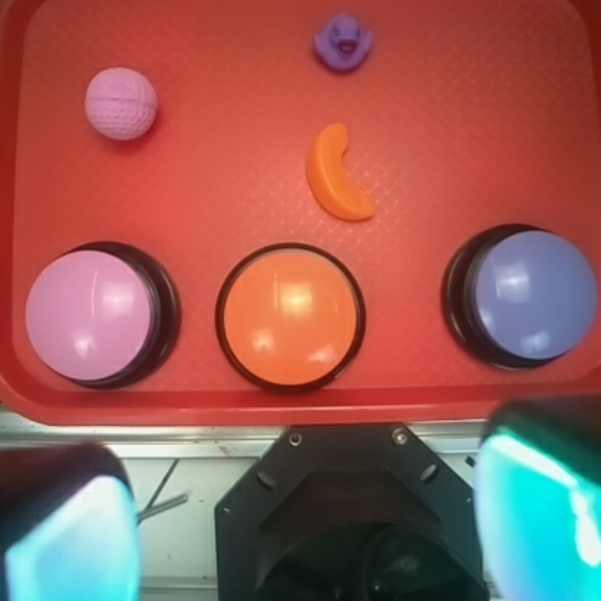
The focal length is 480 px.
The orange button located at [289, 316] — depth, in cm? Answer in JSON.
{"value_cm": 24.8}
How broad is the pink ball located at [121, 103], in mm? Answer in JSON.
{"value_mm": 39}
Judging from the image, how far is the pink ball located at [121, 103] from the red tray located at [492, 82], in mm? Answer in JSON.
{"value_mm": 229}
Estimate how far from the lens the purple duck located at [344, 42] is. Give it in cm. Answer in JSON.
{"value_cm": 27.5}
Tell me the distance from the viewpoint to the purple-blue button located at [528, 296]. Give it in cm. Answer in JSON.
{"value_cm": 25.5}
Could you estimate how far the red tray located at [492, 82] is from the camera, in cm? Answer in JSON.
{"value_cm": 29.8}
